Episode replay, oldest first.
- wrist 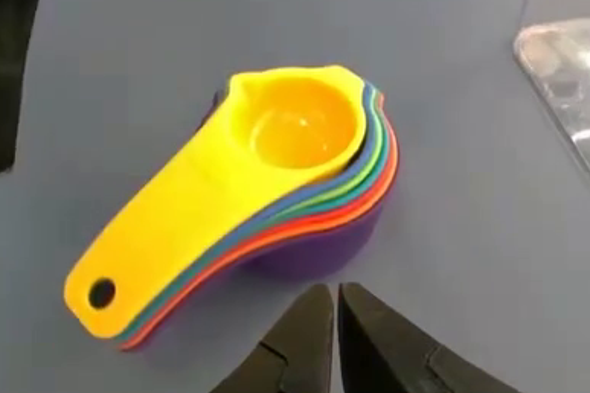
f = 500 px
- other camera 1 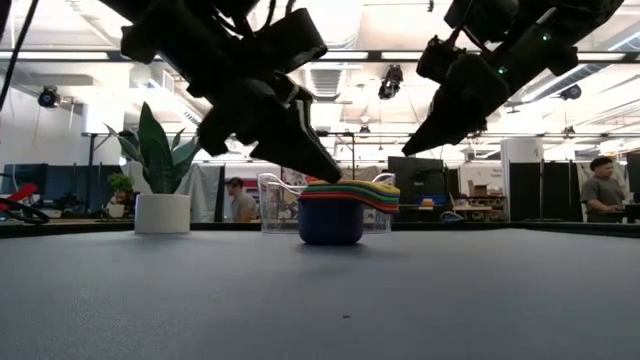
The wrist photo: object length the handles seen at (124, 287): 6.8 cm.
